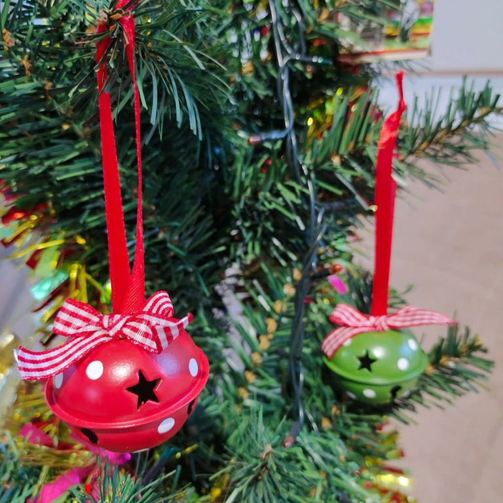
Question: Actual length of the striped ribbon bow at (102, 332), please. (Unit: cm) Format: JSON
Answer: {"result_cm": 6.8}

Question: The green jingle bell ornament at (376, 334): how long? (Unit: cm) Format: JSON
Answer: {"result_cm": 15.9}

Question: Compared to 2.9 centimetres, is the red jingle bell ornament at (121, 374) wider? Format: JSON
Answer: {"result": true}

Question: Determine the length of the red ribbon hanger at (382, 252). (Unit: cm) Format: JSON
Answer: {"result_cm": 12.6}

